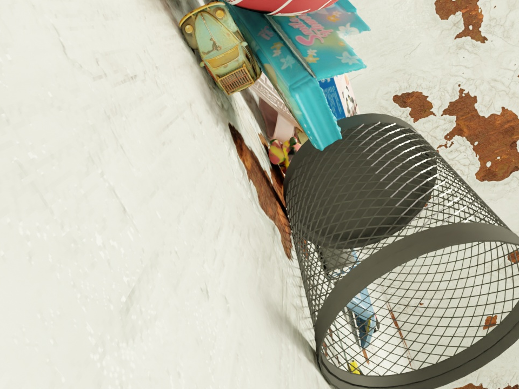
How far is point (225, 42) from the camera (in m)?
0.438
